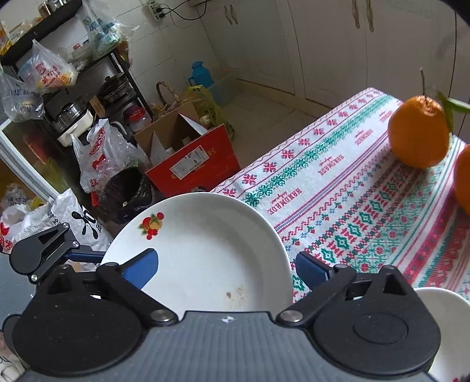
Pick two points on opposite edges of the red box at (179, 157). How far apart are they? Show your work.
Physical span ≈ 29.7 cm
Endpoints: (149, 176), (225, 129)
Span in the image = √((225 − 149)² + (176 − 129)²) = 89 px
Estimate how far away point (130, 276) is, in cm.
9.7
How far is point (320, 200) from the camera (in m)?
0.201
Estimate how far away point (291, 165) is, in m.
0.235
